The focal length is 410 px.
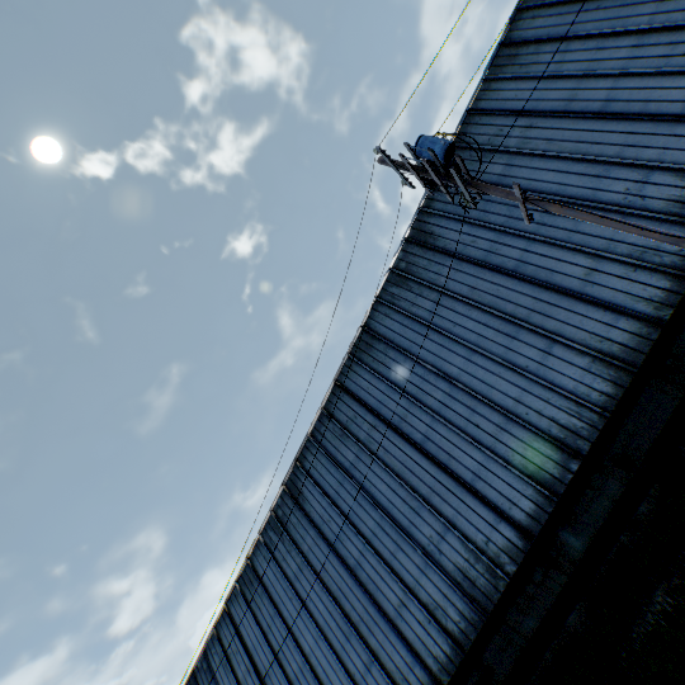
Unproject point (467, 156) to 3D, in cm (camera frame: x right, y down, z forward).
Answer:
(513, -768, 1657)

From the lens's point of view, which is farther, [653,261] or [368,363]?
[368,363]

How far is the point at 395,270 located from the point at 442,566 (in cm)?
1133

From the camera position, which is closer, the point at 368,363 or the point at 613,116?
the point at 613,116

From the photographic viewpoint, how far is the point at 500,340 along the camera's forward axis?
568 inches

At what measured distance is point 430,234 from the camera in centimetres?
1706

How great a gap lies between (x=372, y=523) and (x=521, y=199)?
13063 millimetres

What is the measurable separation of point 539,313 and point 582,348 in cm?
172

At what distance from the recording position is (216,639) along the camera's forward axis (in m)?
21.1

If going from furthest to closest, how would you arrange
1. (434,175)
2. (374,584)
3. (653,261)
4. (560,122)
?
(374,584) > (560,122) > (653,261) > (434,175)

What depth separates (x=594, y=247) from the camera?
13.0m

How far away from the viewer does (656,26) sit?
12828mm

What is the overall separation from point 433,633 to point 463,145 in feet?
59.5

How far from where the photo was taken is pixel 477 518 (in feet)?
45.6

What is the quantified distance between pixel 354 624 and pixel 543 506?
8792 mm

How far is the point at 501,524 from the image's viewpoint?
13.4 meters

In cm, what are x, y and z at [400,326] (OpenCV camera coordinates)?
(243, -72, 1723)

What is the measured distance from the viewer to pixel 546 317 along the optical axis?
13584mm

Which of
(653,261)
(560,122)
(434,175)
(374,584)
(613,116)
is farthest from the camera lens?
(374,584)

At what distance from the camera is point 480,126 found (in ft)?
53.9

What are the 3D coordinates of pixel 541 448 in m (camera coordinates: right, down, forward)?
(6.13, 3.23, 13.05)

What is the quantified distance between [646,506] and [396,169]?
11.0 metres

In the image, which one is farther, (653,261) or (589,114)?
(589,114)
